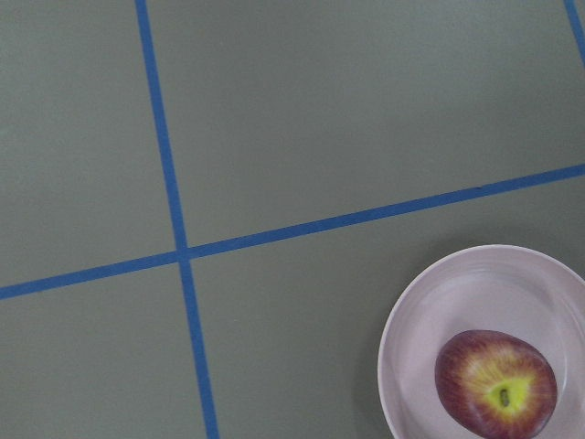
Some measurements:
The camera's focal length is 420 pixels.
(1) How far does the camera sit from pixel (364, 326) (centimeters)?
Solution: roughly 33.9 cm
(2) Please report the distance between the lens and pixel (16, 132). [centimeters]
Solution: roughly 34.3 cm
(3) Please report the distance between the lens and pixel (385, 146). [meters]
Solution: roughly 0.357 m
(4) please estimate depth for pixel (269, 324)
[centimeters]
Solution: roughly 33.7 cm
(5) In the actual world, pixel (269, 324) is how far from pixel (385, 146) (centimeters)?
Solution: roughly 17.5 cm
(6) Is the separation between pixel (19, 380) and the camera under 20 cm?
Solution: no
